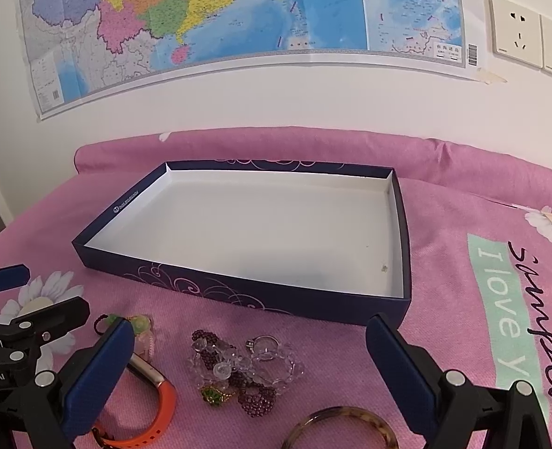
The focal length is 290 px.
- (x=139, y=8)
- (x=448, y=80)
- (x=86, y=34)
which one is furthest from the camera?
(x=86, y=34)

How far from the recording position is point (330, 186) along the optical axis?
324 mm

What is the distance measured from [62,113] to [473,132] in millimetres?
822

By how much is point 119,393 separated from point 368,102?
41.2cm

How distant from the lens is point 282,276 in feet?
0.724

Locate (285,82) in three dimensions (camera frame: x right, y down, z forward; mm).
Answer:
(17, -199, 366)

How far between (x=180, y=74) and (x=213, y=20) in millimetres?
107

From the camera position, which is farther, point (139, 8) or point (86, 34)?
point (86, 34)

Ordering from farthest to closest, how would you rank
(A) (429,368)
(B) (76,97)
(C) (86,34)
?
1. (B) (76,97)
2. (C) (86,34)
3. (A) (429,368)

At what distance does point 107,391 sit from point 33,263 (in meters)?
0.307

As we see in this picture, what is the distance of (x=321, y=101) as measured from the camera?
0.368 metres

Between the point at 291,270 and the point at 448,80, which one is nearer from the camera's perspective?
the point at 291,270

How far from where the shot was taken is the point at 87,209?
13.79 inches

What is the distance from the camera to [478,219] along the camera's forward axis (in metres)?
0.252

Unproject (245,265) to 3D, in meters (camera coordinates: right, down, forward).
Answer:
(-0.025, 0.034, 0.235)

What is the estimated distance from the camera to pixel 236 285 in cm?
18.6

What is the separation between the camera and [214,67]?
37.7 cm

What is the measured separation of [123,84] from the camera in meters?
0.429

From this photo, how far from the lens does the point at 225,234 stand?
0.271 metres

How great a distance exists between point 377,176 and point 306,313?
0.623ft

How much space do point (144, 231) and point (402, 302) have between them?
0.853ft

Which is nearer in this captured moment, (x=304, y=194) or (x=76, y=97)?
(x=304, y=194)

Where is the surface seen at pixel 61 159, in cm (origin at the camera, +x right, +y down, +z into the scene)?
(-57.6, -18.9, 60.0)
